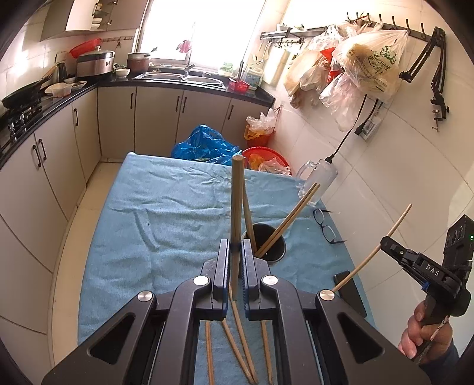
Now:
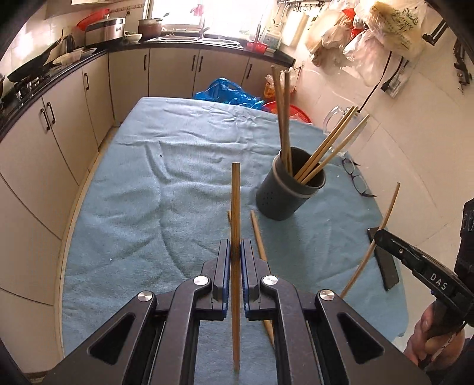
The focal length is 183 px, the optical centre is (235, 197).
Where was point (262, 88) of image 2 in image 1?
[242, 131]
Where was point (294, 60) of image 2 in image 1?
[274, 99]
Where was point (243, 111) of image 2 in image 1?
[221, 171]
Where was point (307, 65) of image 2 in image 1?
[286, 105]
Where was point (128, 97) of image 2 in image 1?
[115, 134]
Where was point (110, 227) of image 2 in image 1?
[113, 288]
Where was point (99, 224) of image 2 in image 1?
[103, 285]
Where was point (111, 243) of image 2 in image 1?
[115, 301]
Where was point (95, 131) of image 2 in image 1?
[83, 167]
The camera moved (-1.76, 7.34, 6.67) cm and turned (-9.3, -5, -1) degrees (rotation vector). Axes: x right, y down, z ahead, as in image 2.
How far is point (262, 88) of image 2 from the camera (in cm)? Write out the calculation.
In image 1: (242, 131)
Lens distortion: too large to triangulate
Depth by eye ≈ 125.6 cm
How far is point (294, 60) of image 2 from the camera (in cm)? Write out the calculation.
In image 1: (274, 99)
Lens distortion: too large to triangulate
Depth by eye ≈ 104.5 cm
